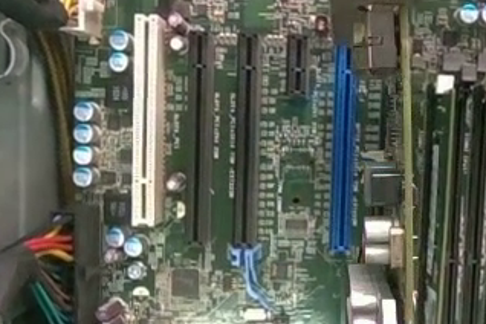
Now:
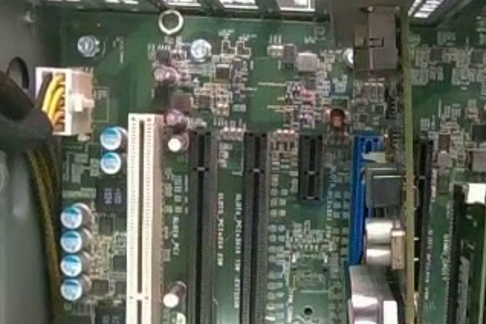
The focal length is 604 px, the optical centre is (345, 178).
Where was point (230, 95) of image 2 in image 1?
[225, 4]
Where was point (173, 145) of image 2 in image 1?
[174, 44]
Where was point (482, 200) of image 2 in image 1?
[449, 89]
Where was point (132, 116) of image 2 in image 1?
[138, 17]
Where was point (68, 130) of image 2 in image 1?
[81, 26]
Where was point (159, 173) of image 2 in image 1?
[162, 70]
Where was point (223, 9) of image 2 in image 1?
out of view
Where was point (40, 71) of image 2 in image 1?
out of view
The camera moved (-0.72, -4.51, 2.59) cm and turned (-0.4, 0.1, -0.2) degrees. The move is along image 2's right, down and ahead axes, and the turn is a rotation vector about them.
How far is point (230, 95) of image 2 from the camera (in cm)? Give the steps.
In image 1: (225, 4)
Lens distortion: small
Corrected for the turn = (225, 4) rotated by (0.4, -0.1, 0.2) degrees = (224, -1)
Disparity in y = -1 - 95 = -96 px
Pixels from centre = -1 - 178 = -179 px
Depth = (focal length * move down - pixels from centre * move ahead) / disparity = (604 * (-4.51) - (-179) * 2.59) / (-96) = (-2724.04 - (-463.61)) / (-96) = -2260.43 / (-96) = 23.5 cm
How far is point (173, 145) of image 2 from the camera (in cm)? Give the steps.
In image 1: (174, 44)
Lens distortion: small
Corrected for the turn = (174, 44) rotated by (0.4, -0.1, 0.2) degrees = (173, 39)
Disparity in y = 39 - 145 = -106 px
Pixels from centre = 39 - 178 = -139 px
Depth = (focal length * move down - pixels from centre * move ahead) / disparity = (604 * (-4.51) - (-139) * 2.59) / (-106) = (-2724.04 - (-360.01)) / (-106) = -2364.03 / (-106) = 22.3 cm
